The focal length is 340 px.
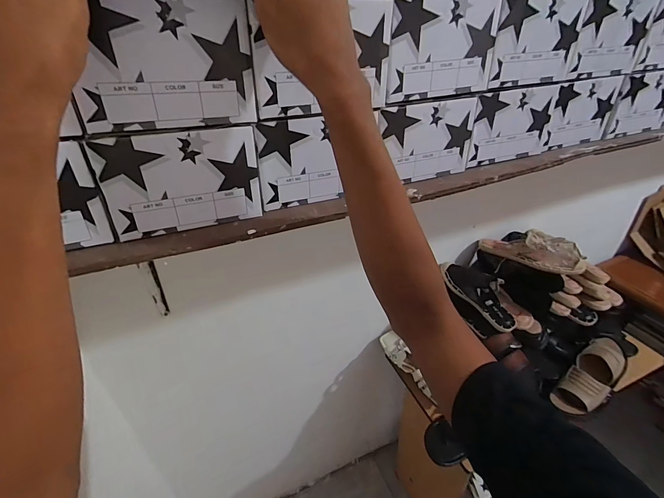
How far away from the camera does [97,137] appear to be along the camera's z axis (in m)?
0.29

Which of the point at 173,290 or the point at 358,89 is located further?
the point at 173,290

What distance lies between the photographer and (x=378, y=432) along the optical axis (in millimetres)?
1546

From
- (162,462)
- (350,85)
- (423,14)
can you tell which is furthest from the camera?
(162,462)

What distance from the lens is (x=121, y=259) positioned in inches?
12.55

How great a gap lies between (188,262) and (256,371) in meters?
0.59

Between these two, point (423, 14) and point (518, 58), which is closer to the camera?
point (423, 14)

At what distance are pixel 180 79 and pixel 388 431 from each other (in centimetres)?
162.5

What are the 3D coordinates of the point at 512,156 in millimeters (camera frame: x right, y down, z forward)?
(273, -140, 519)

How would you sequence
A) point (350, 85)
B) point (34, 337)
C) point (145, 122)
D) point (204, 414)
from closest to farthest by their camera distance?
point (34, 337)
point (350, 85)
point (145, 122)
point (204, 414)

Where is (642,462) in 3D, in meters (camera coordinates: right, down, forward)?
(1.229, 0.844, 1.355)

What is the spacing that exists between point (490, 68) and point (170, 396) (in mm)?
1539

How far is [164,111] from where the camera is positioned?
0.30 m

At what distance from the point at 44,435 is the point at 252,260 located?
1423mm

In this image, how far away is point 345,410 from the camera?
158.3 cm

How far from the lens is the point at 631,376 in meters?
1.10

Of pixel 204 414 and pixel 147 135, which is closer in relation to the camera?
pixel 147 135

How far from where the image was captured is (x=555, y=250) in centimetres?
92.9

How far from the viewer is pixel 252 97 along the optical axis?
0.33 meters

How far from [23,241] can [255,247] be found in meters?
1.42

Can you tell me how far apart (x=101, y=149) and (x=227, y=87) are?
122 millimetres

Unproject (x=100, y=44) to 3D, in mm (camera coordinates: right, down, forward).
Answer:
(-176, -156, 261)

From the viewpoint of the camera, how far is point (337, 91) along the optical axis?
254mm
